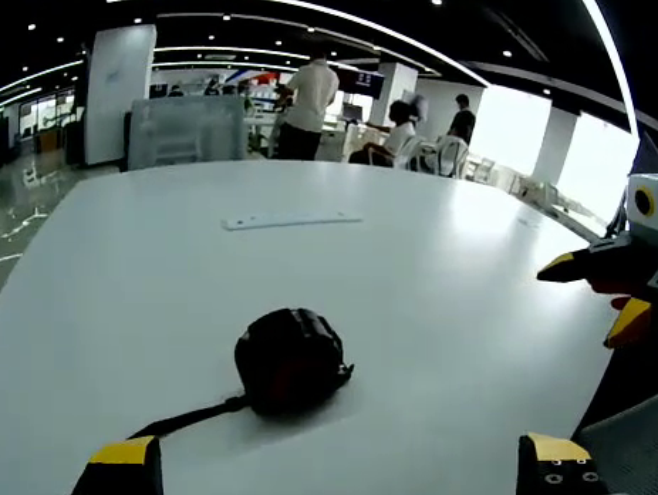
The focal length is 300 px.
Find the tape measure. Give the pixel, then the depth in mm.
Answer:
(292,360), 211 mm

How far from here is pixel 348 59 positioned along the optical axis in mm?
6289

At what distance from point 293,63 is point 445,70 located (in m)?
3.393

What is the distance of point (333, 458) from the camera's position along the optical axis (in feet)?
0.633

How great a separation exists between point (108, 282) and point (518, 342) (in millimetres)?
576

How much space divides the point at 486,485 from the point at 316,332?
0.201 meters

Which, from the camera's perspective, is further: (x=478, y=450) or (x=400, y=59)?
(x=400, y=59)

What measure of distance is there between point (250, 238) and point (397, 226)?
0.303 m

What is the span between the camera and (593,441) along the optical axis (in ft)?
0.624

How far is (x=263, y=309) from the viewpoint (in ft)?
1.116

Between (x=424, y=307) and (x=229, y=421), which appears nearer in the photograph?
(x=229, y=421)

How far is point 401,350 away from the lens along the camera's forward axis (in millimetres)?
309

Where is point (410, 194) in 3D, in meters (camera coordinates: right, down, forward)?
(0.240, -0.165, 0.883)

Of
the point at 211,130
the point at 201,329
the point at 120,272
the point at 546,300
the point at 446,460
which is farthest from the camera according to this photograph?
the point at 211,130

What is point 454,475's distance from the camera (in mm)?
180

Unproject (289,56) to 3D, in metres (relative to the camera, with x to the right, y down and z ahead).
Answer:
(-0.979, -4.421, 5.903)

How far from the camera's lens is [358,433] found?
0.711ft

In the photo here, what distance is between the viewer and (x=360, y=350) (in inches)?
11.94
